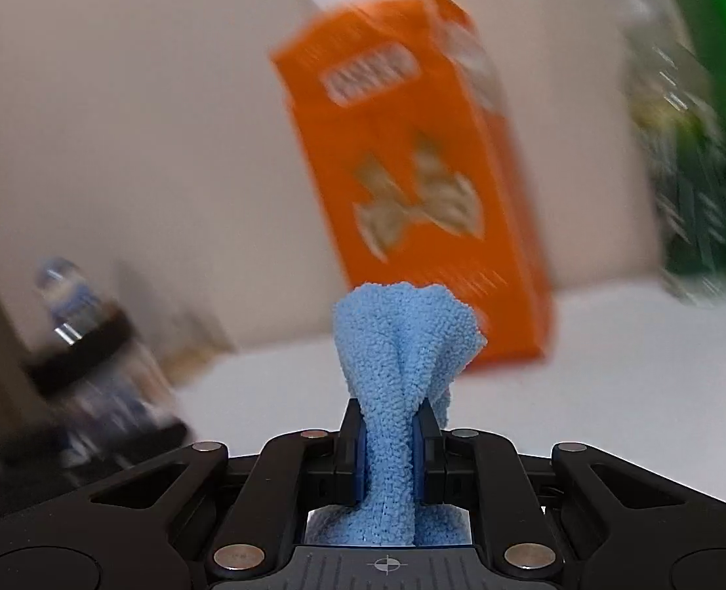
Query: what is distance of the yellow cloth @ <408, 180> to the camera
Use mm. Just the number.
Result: no yellow cloth visible
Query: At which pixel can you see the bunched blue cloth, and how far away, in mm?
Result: <403, 375>, 127 mm
